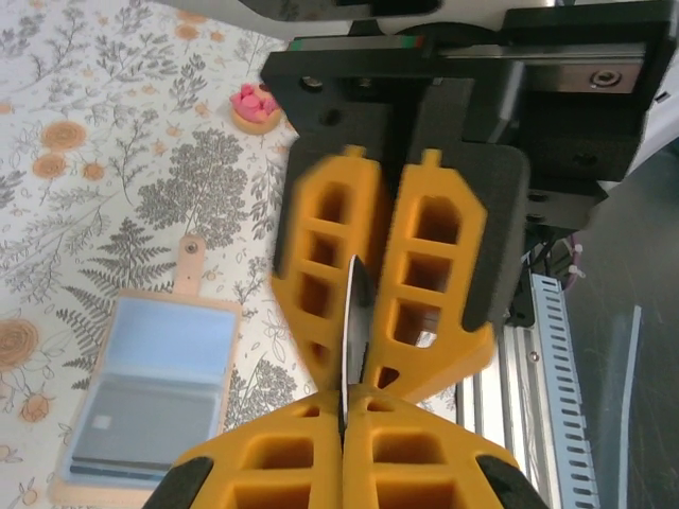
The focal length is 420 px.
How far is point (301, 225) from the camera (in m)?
0.108
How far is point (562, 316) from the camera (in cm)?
45.2
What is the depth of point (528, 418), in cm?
38.7
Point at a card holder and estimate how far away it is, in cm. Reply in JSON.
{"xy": [154, 403], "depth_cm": 31.5}
